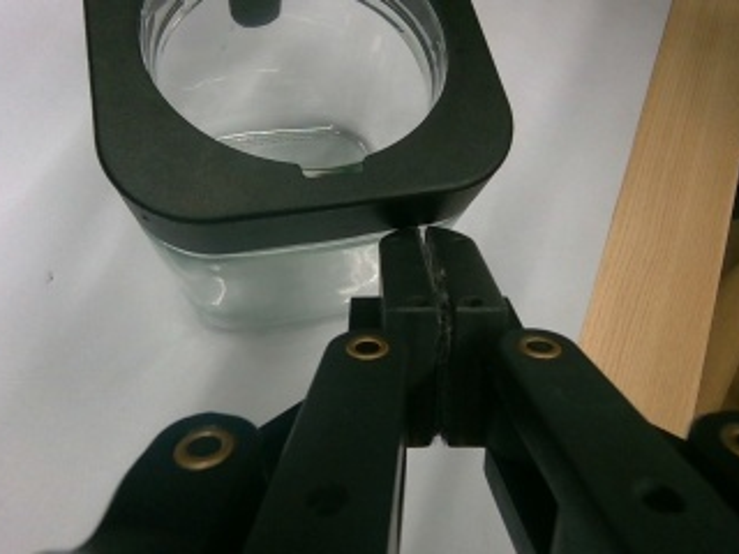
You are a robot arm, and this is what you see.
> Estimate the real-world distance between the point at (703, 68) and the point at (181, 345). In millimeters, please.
287 mm
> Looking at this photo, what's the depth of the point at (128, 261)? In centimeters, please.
15.9 cm
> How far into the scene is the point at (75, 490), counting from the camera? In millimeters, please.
136 mm
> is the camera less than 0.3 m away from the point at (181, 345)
yep
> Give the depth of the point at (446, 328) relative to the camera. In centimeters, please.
8.1 cm
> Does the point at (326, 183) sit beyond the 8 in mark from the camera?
nope
